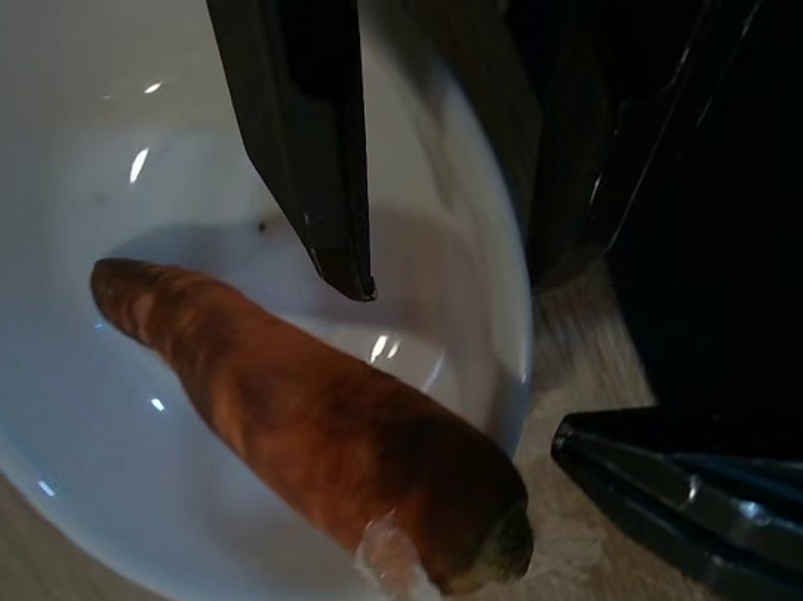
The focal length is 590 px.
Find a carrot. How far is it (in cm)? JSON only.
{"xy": [356, 447], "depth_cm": 8.4}
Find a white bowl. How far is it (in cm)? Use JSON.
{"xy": [82, 141], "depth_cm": 13.6}
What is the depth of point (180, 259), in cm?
14.5
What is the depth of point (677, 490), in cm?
8.6
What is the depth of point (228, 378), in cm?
11.7
